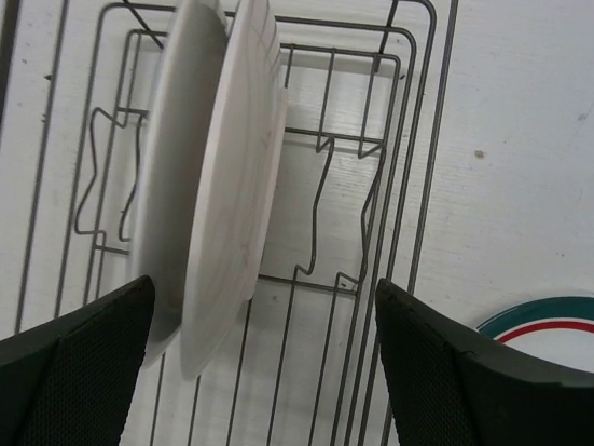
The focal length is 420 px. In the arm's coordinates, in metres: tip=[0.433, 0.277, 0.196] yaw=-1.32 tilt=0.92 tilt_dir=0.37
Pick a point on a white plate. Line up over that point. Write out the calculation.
White plate: pixel (192, 57)
Spot straight below the gripper: (308, 269)
Error right in the image ≈ -0.028 m
Error up in the image ≈ 0.086 m
Image right, in the arm's axes = (cos(yaw), sin(yaw)) = (cos(-1.32), sin(-1.32)) = (0.248, -0.969)
Image up, in the arm's axes = (-sin(yaw), cos(yaw)) = (0.969, 0.248)
Move = error right · image right + error up · image up = -0.028 · (0.248, -0.969) + 0.086 · (0.969, 0.248) = (0.076, 0.048) m
New position = tip + move = (0.433, 0.277) + (0.076, 0.048) = (0.509, 0.325) m
Distance to move = √(0.076² + 0.048²) = 0.090 m
Lined up to begin with (within 0.02 m)? 0.090 ≥ 0.02, so no
